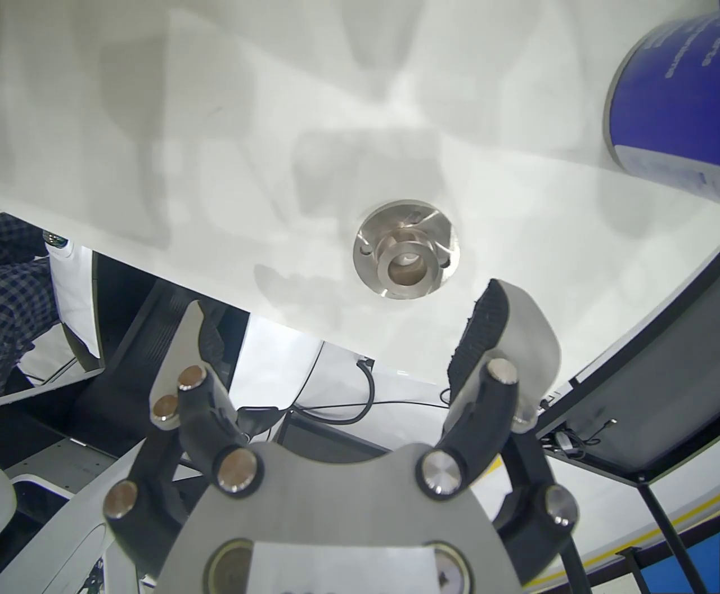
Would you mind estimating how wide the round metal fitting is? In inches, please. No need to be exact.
2 in.
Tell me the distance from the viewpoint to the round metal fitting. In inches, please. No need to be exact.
5 in.
